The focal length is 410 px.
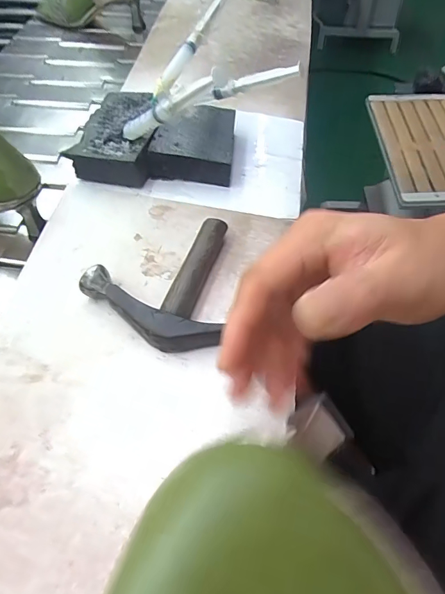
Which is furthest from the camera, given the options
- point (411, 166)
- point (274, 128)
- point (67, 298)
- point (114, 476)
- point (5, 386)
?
point (411, 166)

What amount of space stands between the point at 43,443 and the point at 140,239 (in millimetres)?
193

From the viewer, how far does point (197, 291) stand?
0.346m

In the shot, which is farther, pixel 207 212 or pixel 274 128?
pixel 274 128

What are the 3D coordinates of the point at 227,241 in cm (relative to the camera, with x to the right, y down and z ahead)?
(0.5, -5.3, 39.4)

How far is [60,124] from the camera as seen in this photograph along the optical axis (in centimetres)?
62.5

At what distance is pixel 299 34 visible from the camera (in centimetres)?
62.5

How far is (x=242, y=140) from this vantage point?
47.9cm

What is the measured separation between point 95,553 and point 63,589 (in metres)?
0.023

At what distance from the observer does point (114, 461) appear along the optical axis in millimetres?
293

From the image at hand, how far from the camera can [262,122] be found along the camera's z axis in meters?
0.499

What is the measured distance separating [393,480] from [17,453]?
32.5 cm

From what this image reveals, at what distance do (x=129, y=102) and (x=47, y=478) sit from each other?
0.396 m

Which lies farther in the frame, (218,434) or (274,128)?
(274,128)

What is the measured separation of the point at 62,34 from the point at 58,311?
680 millimetres

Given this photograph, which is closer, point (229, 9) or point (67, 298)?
point (67, 298)

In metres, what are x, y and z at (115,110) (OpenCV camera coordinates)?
(-0.123, -0.215, 0.469)

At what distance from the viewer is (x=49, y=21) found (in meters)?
0.786

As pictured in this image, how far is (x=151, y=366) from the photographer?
32.7 centimetres

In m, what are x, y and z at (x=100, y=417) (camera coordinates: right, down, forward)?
(-0.089, 0.088, 0.308)

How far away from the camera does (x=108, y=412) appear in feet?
1.015

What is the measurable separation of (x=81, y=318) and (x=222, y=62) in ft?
1.426

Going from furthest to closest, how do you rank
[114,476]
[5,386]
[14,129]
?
1. [14,129]
2. [5,386]
3. [114,476]
